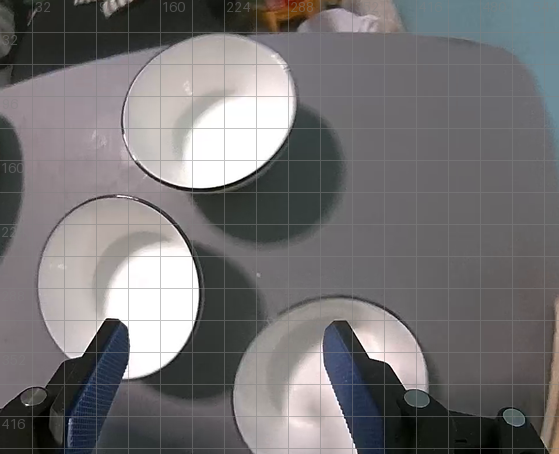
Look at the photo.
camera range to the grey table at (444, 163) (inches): 9.2
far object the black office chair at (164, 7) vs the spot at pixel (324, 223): black office chair at (164, 7)
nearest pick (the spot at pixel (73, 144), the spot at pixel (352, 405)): spot at pixel (352, 405)
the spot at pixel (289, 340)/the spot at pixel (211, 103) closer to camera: spot at pixel (289, 340)
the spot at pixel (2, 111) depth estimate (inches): 10.1
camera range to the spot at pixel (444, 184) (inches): 9.1
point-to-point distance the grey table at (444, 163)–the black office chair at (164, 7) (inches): 20.5
